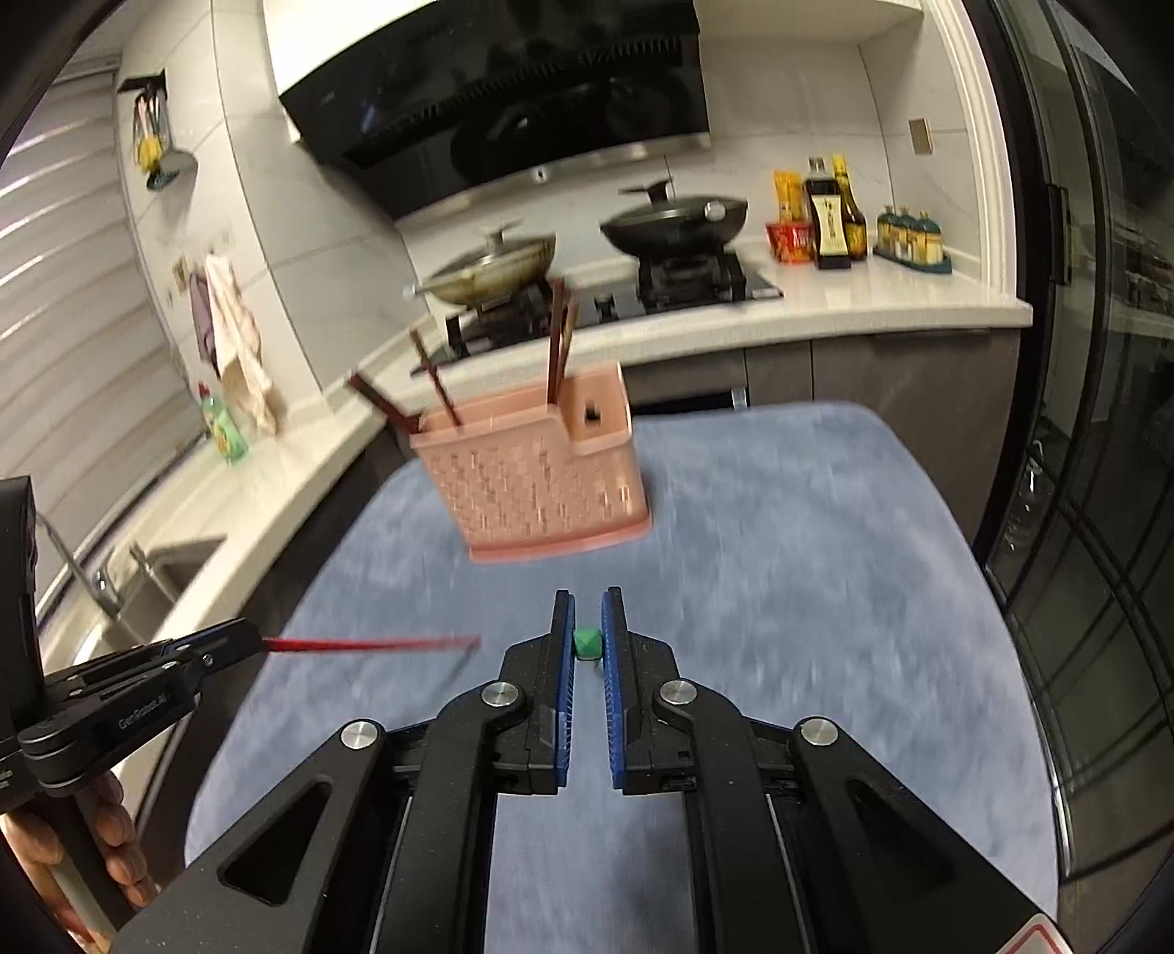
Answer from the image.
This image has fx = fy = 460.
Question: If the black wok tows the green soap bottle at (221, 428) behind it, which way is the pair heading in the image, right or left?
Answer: Right.

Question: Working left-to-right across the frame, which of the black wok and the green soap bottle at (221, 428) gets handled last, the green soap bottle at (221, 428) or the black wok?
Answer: The black wok.

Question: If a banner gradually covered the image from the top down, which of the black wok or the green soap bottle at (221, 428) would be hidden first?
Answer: The black wok.

